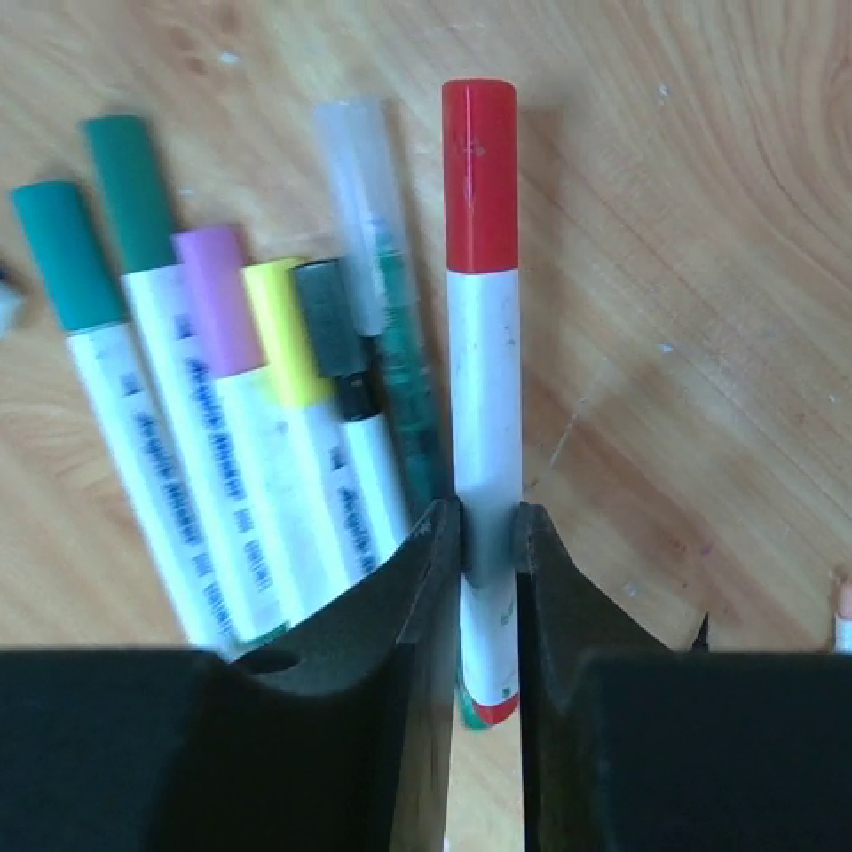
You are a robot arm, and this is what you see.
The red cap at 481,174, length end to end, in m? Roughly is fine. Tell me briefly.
In real life, the red cap at 481,174 is about 0.03 metres long.
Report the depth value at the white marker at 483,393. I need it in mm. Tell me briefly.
Along the camera's viewing axis, the white marker at 483,393 is 133 millimetres out.
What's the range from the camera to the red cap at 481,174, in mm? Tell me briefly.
From where the picture was taken, the red cap at 481,174 is about 123 millimetres away.
